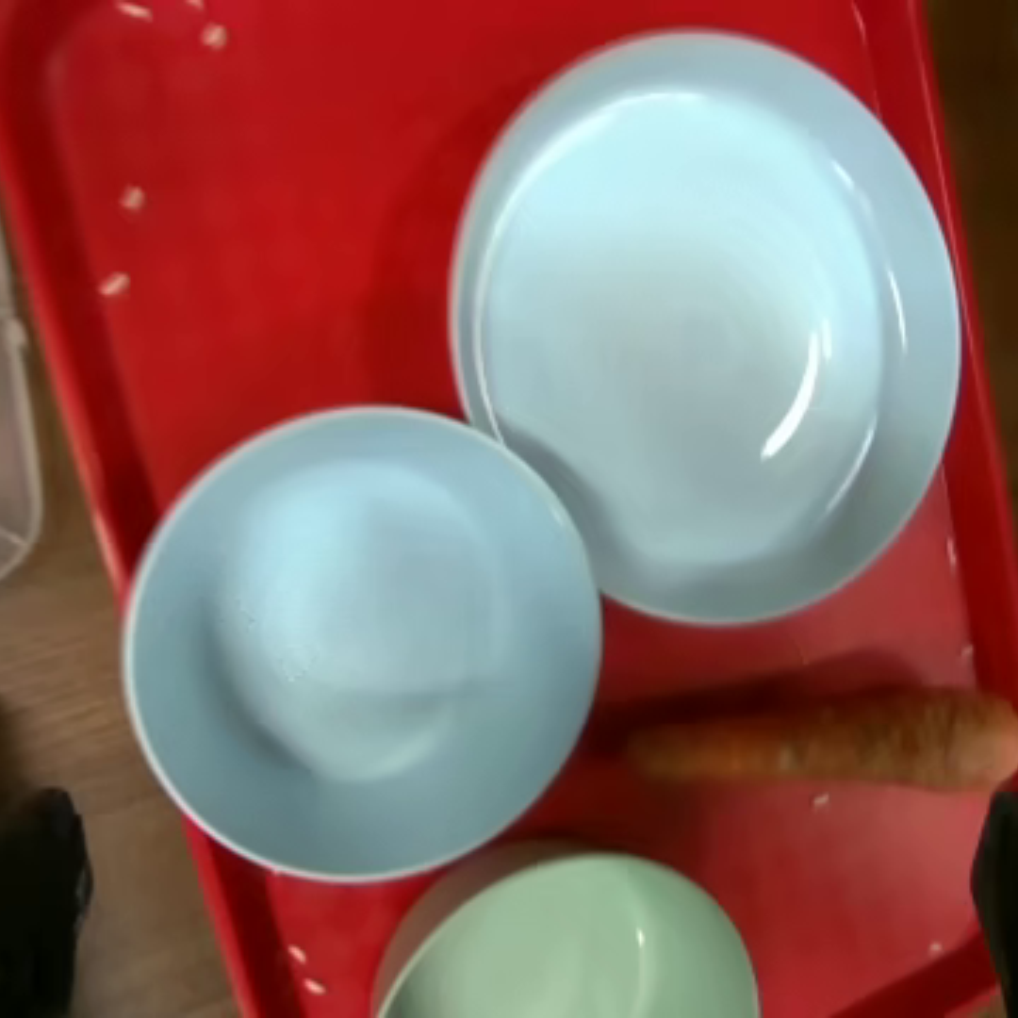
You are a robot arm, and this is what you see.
| camera depth of the bowl seen at x=363, y=626 | 273 mm |
| required jaw opening for the bowl seen at x=363, y=626 | 118 mm |
